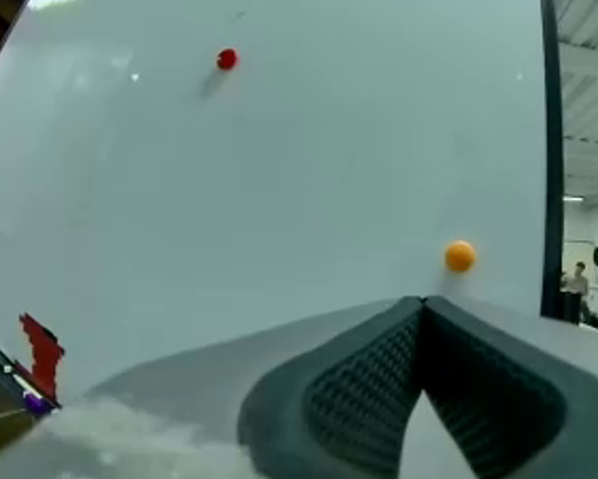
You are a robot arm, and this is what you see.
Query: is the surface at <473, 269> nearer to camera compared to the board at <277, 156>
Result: yes
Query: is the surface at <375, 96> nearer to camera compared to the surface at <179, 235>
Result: yes
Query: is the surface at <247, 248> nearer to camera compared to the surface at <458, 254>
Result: no
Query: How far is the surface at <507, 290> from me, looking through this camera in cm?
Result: around 28.2 cm
